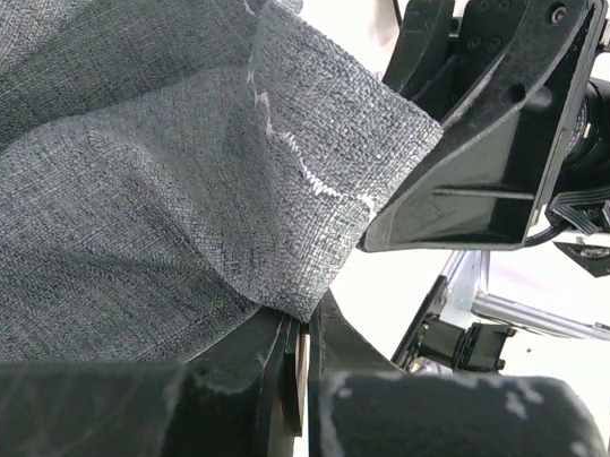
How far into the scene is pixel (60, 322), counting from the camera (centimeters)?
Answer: ~15.8 cm
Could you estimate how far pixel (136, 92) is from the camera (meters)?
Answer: ~0.199 m
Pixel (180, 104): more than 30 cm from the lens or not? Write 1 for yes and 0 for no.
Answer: 0
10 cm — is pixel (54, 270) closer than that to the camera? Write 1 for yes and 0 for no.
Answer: 0
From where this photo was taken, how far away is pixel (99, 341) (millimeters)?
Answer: ~158 mm
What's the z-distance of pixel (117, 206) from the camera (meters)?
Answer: ~0.153 m
